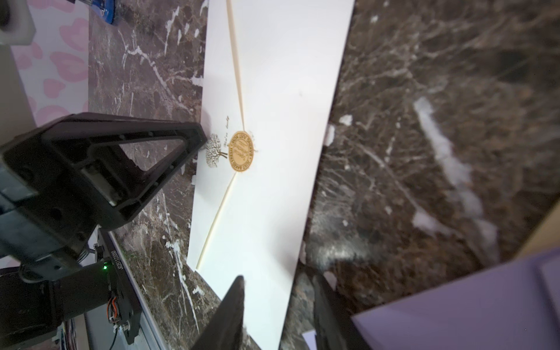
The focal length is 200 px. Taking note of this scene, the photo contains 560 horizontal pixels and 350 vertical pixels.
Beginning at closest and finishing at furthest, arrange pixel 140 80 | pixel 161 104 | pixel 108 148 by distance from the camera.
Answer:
pixel 108 148, pixel 161 104, pixel 140 80

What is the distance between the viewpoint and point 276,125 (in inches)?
4.41

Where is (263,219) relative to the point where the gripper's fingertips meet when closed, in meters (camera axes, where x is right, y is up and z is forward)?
(-0.009, 0.025, 0.027)

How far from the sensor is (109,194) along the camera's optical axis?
0.116 meters

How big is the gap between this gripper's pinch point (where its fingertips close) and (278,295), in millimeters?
29

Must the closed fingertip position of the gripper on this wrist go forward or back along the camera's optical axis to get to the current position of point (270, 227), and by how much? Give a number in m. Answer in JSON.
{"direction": "forward", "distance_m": 0.024}

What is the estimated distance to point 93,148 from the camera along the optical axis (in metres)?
0.107

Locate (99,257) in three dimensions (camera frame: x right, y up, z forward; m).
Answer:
(-0.318, -0.136, 0.349)

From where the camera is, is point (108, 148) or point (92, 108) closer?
point (108, 148)

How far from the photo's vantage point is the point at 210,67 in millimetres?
146

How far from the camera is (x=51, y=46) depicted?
38.7cm

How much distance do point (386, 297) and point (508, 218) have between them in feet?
0.160

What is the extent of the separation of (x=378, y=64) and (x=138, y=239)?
324mm

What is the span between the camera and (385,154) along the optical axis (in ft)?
0.261

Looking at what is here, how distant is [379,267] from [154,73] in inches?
10.01

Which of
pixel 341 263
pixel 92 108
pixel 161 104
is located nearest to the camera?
pixel 341 263

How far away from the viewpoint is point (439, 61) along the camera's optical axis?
68 millimetres

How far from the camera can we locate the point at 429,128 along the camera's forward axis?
7.1 centimetres

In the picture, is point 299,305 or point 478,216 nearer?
point 478,216

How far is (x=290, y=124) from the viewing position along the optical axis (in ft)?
0.348

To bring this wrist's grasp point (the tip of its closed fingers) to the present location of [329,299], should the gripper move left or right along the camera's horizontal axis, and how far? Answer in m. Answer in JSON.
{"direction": "right", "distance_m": 0.019}

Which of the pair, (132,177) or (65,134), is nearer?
(65,134)

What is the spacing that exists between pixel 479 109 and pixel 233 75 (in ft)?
0.407

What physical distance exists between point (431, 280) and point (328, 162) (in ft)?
0.189

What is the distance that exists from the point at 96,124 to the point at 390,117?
0.486 ft

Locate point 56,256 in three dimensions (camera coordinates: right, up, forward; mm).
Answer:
(-111, -38, 98)

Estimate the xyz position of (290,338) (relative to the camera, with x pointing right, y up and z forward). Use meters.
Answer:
(0.007, -0.089, 0.115)
